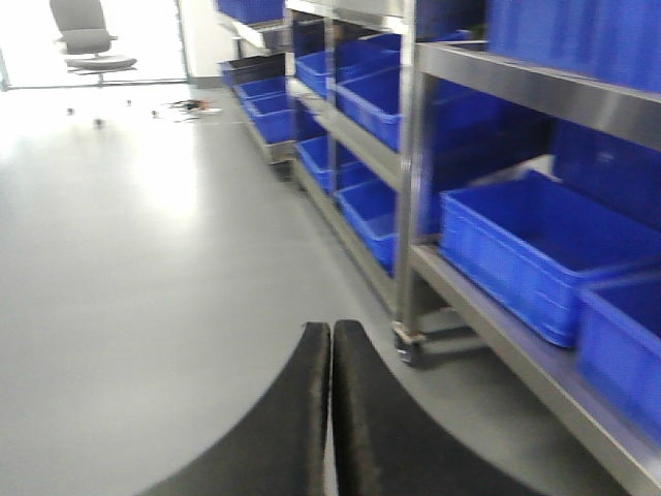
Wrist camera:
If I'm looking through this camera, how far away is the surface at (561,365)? 92.4 centimetres.
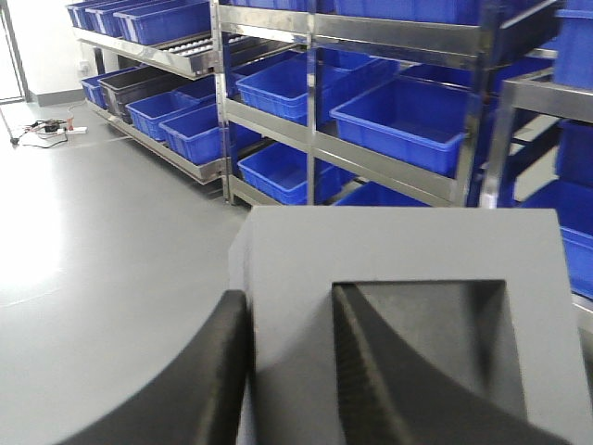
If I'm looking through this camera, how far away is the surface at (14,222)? 230.2 centimetres.
